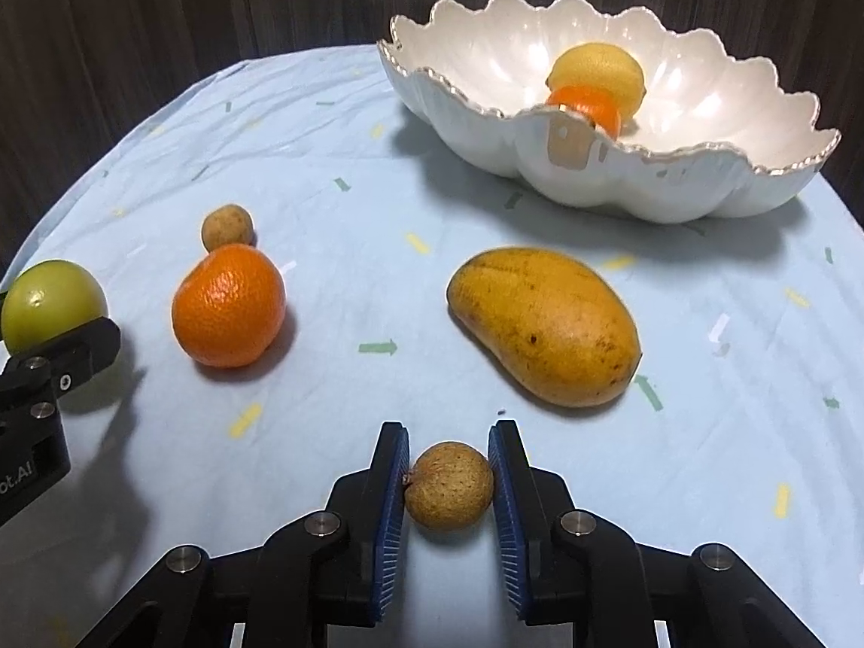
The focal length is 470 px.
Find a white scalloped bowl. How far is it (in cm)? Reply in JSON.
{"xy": [667, 179], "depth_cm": 16.3}
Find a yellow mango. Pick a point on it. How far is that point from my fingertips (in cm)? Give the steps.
Where the fingertips would meet: pixel (449, 441), depth ≈ 12.9 cm
Yellow mango: pixel (546, 326), depth ≈ 14.1 cm
Forward = object depth - fingertip depth = 14.1 - 12.9 = 1.2 cm
Right of the fingertips ≈ 3.0 cm
Down from the fingertips ≈ -3.3 cm
Total distance = √(forward² + right² + down²) = √(1.2² + 3.0² + (-3.3)²) = 4.6 cm
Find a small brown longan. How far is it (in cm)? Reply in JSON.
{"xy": [448, 494], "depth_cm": 9.9}
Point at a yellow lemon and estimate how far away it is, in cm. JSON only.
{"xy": [599, 70], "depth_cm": 24.2}
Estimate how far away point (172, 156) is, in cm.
27.6
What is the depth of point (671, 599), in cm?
6.0
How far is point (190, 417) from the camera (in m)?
0.150
